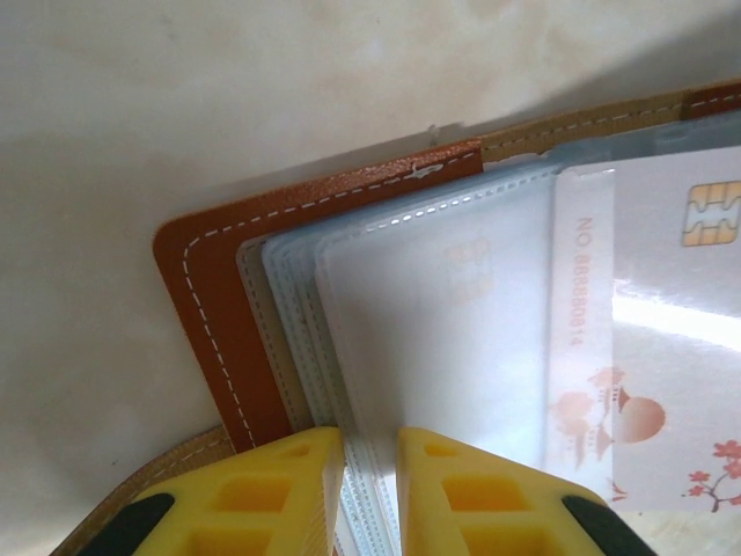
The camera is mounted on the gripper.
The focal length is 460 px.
Question: Based on the hand-eye camera, up or down to aim at the card holder @ 203,300?
Answer: up

Question: For alignment with the credit card @ 676,382, what lateral step should the arm take?
Answer: right by 6.6 centimetres

Question: i need the depth for the card holder @ 203,300
Answer: 7.3 centimetres

Question: Align with the card holder @ 203,300: left or right?
Answer: left

Question: Vertical misalignment, gripper frame, to the credit card @ 676,382: how much and which way?
Answer: up by 1.1 centimetres

Question: how far ahead of the gripper tips is the credit card @ 676,382 along its axis
Answer: 0.8 centimetres

